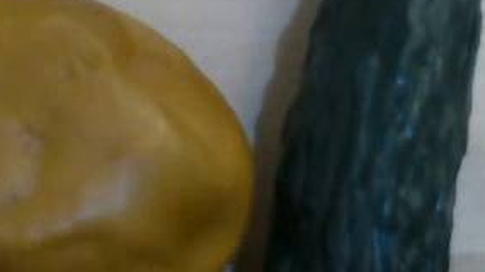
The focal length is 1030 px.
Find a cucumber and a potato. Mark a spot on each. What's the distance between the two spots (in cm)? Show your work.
Cucumber: at (371, 209), depth ≈ 19.1 cm
Potato: at (7, 140), depth ≈ 16.8 cm
Gap in the image plane ≈ 6.6 cm
Depth gap = 19.1 - 16.8 = 2.3 cm
Straight-line distance = √(gap in the image plane² + depth gap²) = √(6.6² + 2.3²) = 7.0 cm
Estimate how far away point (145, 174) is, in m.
0.17
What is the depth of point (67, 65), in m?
0.17
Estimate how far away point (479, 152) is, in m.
0.23
